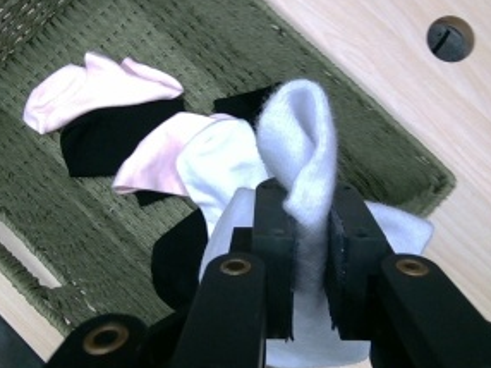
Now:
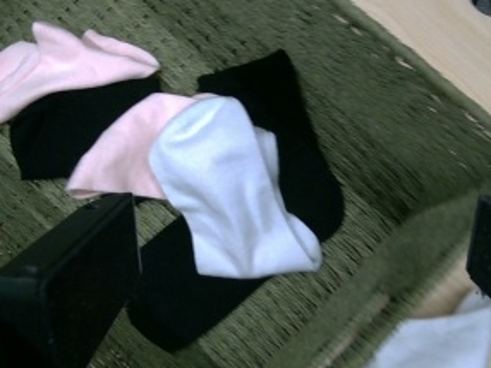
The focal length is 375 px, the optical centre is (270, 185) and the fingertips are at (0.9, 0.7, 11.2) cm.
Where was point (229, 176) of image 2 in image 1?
[239, 180]
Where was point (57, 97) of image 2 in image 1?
[101, 112]
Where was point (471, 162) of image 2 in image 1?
[415, 176]
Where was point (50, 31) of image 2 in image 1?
[98, 59]
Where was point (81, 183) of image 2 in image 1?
[123, 181]
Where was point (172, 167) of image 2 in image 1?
[195, 172]
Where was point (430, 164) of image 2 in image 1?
[390, 175]
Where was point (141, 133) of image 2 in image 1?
[170, 144]
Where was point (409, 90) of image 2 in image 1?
[372, 124]
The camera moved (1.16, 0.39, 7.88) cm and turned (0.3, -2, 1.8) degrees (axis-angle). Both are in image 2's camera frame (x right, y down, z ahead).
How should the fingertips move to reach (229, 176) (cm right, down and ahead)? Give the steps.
In image 1: (239, 180)
Lens distortion: small
Without the rotation = (239, 180) rotated by (-0.3, 2, -1.8) degrees = (252, 183)
Shift in x = 252 - 229 = 23 px
Pixels from centre = 252 - 270 = -18 px
Depth = (focal length · move right - pixels from centre · move ahead) / shift = (375 · 1.16 - (-18) · 7.88) / 23 = (435 - (-141.84)) / 23 = 576.84 / 23 = 25.1 cm
Right of the camera = (x - centre x) · depth / focal length = (229 - 270) · 25.1 / 375 = -2.7 cm
Down from the camera = (y - centre y) · depth / focal length = (176 - 185) · 25.1 / 375 = -0.6 cm
From the fingertips = (right, down, depth) - fingertips = (-2.7, -0.6, 25.1) - (0.9, 0.7, 11.2) = (-3.6, -1.3, 13.9) cm
If I closed now, would that point be between the fingertips? no
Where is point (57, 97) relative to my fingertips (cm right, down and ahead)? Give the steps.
In image 1: (101, 112)
Lens distortion: small
Without the rotation = (101, 112) rotated by (-0.3, 2, -1.8) degrees = (115, 120)
Shift in x = 115 - 57 = 58 px
Pixels from centre = 115 - 270 = -155 px
Depth = (focal length · move right - pixels from centre · move ahead) / shift = (375 · 1.16 - (-155) · 7.88) / 58 = (435 - (-1221.4)) / 58 = 1656.4 / 58 = 28.6 cm
Right of the camera ≈ -16.4 cm
Down from the camera ≈ -6.8 cm
From the fingertips = (right, down, depth) - fingertips = (-16.4, -6.8, 28.6) - (0.9, 0.7, 11.2) = (-17.3, -7.5, 17.4) cm
If I closed now, would that point be between the fingertips? no
